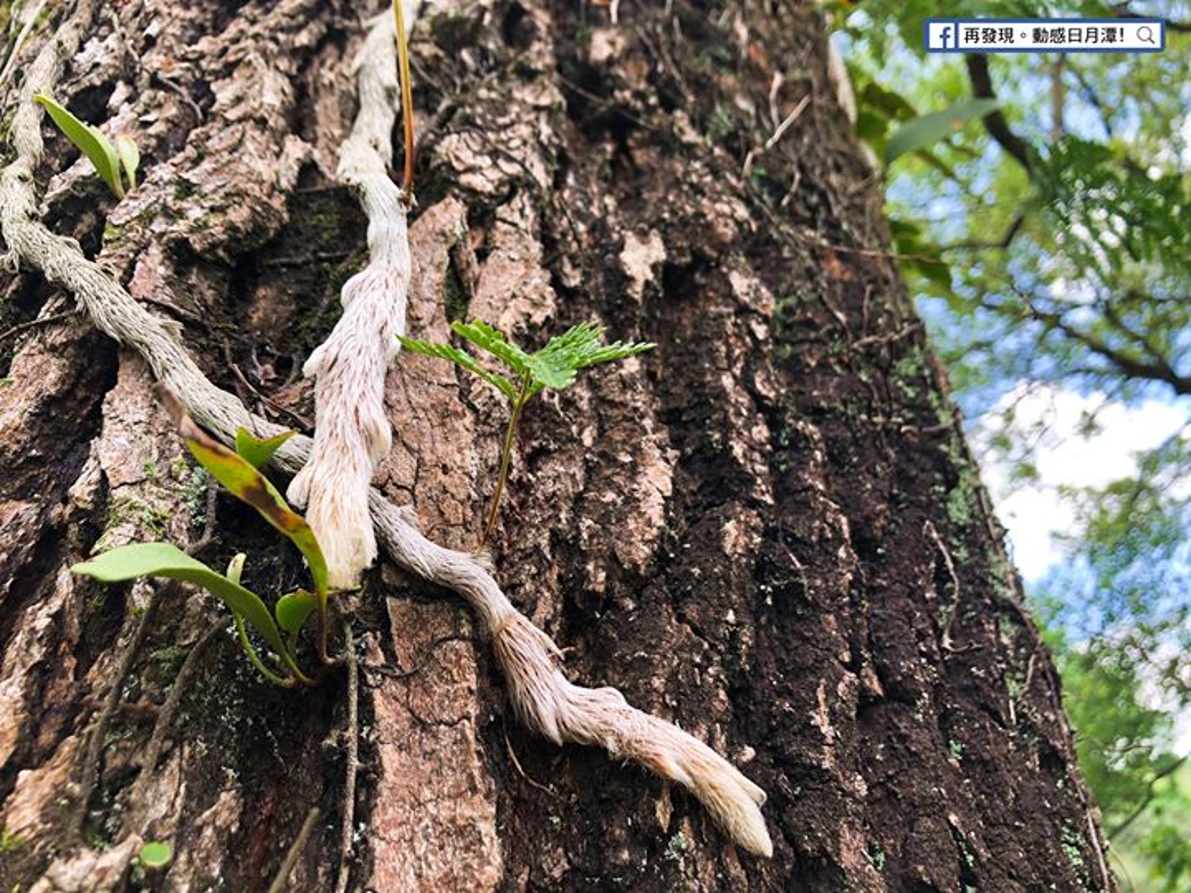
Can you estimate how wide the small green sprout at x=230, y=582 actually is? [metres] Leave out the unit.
0.032

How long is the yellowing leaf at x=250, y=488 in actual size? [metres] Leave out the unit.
0.035

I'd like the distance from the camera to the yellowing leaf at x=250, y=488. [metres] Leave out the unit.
0.133

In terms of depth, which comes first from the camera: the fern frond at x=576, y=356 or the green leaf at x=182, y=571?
green leaf

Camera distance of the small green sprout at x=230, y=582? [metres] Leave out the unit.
0.142

